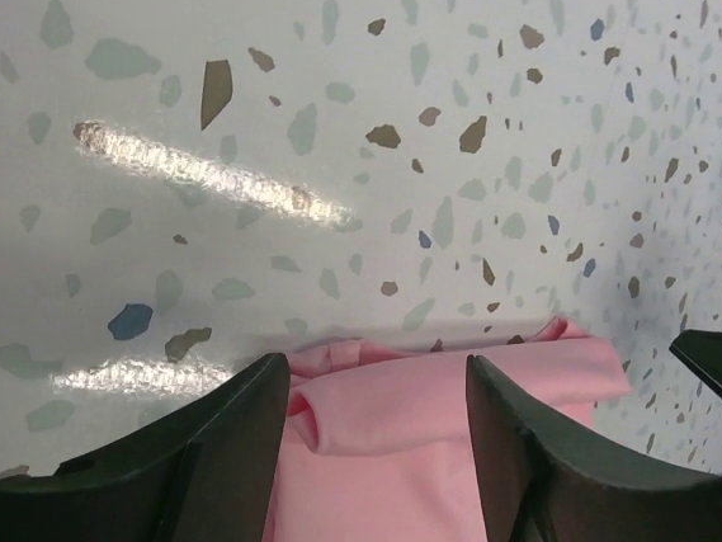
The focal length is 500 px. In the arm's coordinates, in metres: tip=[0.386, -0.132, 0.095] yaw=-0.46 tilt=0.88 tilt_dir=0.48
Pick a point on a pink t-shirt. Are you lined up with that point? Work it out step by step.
Pink t-shirt: pixel (395, 480)
Where the gripper would land if it went straight down: (271, 311)
Gap right in the image: about 0.056 m
Gap up in the image: about -0.092 m
Image right, in the arm's axes = (cos(yaw), sin(yaw)) = (cos(-0.46), sin(-0.46)) = (0.896, -0.444)
Image up, in the arm's axes = (-sin(yaw), cos(yaw)) = (0.444, 0.896)
Move = gap right * image right + gap up * image up = 0.056 * (0.896, -0.444) + (-0.092) * (0.444, 0.896) = (0.009, -0.107) m
Target = tip + move = (0.386, -0.132) + (0.009, -0.107) = (0.395, -0.239) m
Distance to move = sqrt(0.009^2 + (-0.107)^2) = 0.107 m
Lined up (within 0.02 m)? 0.107 >= 0.02, so no
